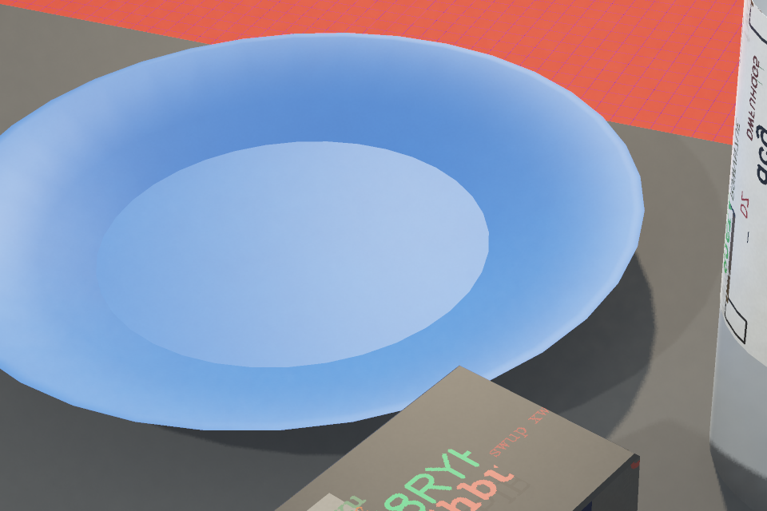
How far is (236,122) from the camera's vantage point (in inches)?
19.26

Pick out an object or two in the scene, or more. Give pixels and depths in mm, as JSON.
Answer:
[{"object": "plate", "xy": [303, 229], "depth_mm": 448}]

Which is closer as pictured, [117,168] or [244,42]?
[117,168]

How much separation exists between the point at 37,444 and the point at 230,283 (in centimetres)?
7.0

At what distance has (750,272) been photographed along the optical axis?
1.076 ft

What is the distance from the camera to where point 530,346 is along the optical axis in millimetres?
377

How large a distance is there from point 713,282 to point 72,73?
228mm

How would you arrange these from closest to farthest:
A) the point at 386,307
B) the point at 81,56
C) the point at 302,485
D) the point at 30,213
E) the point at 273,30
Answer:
the point at 302,485 < the point at 386,307 < the point at 30,213 < the point at 81,56 < the point at 273,30

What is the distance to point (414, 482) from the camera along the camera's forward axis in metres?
0.311

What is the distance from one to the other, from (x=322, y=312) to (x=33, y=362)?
7.5cm

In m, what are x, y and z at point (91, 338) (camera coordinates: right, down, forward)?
(-0.072, 0.020, 0.404)

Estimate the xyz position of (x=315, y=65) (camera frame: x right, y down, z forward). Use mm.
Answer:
(-21, -58, 501)

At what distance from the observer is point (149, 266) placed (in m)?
0.437

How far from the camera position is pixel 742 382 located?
344 millimetres

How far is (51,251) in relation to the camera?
1.433ft

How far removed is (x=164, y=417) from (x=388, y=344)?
66 mm

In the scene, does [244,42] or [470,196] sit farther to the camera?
[244,42]

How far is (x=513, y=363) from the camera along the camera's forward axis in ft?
1.221
